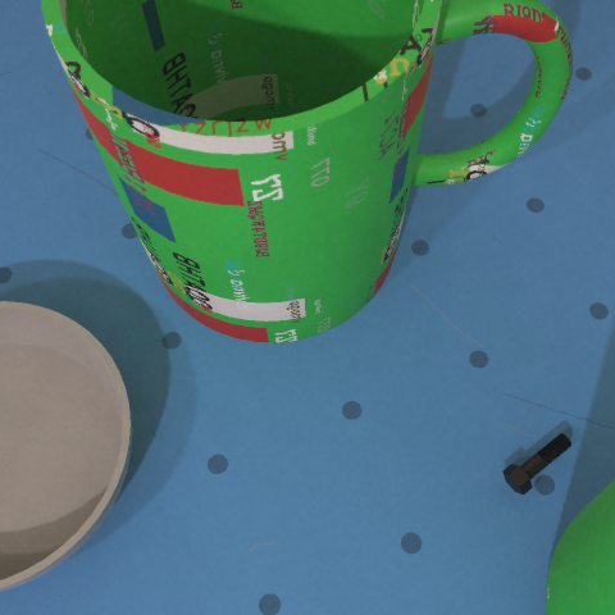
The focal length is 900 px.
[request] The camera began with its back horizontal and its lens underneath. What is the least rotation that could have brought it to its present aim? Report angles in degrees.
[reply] 26
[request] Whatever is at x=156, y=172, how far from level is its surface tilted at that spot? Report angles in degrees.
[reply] 89
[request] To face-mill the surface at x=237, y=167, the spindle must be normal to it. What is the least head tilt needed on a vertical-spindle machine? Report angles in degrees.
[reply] 90
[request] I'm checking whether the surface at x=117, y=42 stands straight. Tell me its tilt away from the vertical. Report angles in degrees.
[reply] 1
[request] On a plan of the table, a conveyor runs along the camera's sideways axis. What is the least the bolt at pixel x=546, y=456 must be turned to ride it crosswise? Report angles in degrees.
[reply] 57
